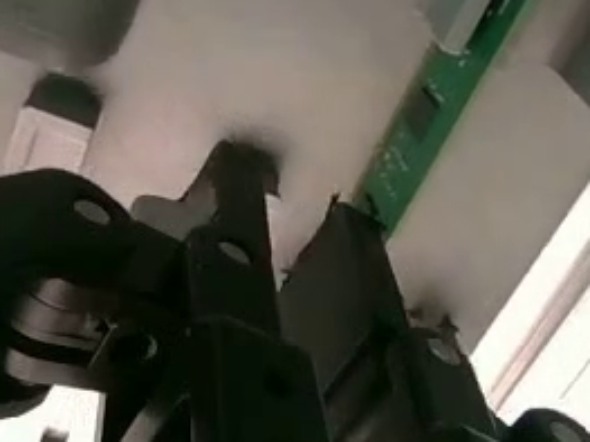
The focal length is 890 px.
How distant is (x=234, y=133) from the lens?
0.715 ft

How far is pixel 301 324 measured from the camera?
14.5cm

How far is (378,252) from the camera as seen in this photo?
0.489 ft

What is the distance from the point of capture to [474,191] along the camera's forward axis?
0.754 ft

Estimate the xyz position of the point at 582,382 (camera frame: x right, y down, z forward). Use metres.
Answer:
(0.085, 0.048, 0.270)

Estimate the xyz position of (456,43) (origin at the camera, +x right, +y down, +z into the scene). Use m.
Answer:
(0.033, -0.036, 0.188)

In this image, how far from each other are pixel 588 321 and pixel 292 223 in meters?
0.093

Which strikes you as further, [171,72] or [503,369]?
[503,369]

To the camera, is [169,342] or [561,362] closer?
[169,342]

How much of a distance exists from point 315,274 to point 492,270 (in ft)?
0.341

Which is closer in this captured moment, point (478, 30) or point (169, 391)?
point (169, 391)

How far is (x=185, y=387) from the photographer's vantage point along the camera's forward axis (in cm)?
9.5

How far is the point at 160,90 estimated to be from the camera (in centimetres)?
21.2

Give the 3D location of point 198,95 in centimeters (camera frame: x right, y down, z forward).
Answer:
(-2.3, -3.0, 21.3)

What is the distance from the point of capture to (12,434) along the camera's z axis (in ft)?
0.892

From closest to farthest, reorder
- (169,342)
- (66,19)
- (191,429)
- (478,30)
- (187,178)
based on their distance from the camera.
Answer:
(66,19) → (191,429) → (169,342) → (478,30) → (187,178)

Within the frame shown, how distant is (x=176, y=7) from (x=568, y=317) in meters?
0.141

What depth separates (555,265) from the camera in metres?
0.249

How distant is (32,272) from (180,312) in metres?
0.020

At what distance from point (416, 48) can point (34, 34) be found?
6.09 inches

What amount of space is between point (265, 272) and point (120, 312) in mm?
23

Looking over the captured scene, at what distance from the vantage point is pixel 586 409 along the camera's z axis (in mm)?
276

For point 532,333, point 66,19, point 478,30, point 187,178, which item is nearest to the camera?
point 66,19
